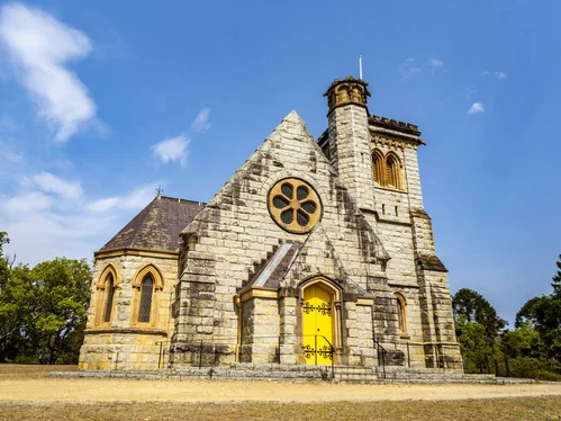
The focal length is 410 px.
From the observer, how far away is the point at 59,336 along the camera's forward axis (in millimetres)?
32478

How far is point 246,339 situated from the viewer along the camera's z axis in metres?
14.3

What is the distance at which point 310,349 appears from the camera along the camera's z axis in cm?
1415

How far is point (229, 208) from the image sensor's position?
16.7m

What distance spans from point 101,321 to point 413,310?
51.2ft

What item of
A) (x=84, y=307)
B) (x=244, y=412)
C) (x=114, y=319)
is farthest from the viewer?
(x=84, y=307)

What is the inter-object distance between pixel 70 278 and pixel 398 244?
77.8 ft

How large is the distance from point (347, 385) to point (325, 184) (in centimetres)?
981

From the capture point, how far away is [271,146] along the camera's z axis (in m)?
18.6

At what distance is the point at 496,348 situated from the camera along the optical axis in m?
42.6

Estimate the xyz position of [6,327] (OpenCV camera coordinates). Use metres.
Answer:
(-20.49, 8.69, 29.68)

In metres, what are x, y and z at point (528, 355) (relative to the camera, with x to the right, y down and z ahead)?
(24.10, 14.05, 41.09)

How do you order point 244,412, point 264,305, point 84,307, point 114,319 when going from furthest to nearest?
point 84,307, point 114,319, point 264,305, point 244,412

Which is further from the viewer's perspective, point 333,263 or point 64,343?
point 64,343

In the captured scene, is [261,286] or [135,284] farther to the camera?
[135,284]

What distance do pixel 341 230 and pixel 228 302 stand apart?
19.6 ft

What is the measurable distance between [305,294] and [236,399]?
718 centimetres

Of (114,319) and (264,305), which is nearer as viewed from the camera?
(264,305)

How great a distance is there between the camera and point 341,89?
2445cm

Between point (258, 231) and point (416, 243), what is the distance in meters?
11.3

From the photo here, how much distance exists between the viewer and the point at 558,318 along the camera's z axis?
37.1 meters

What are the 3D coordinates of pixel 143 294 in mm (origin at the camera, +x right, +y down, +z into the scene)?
(-6007, 3667, 17683)

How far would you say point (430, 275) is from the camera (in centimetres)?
2303
